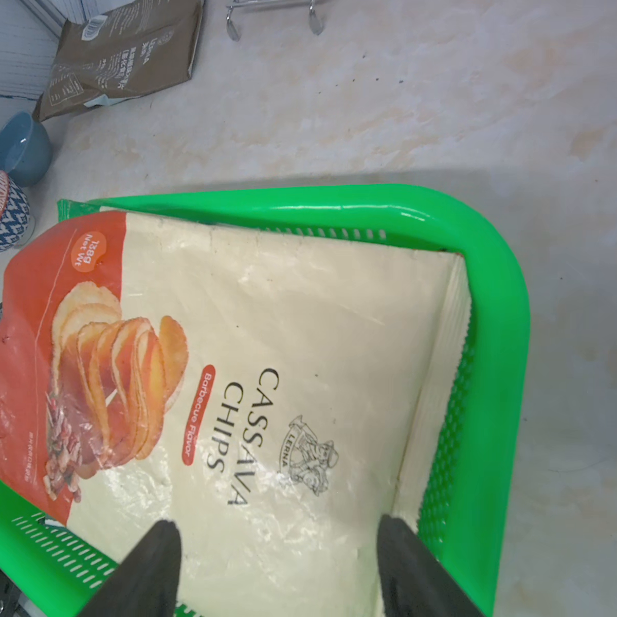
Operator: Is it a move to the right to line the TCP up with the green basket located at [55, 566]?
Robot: no
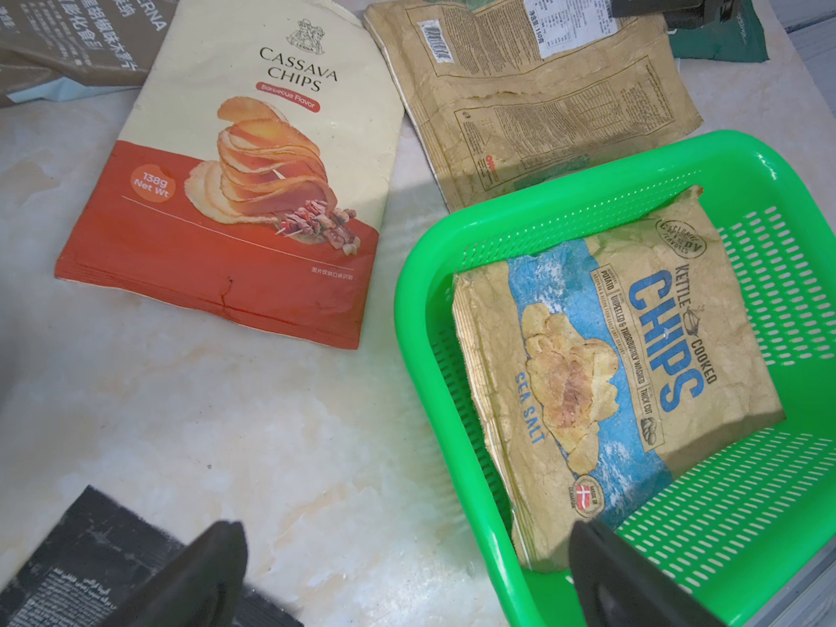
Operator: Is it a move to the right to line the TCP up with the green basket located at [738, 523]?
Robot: yes
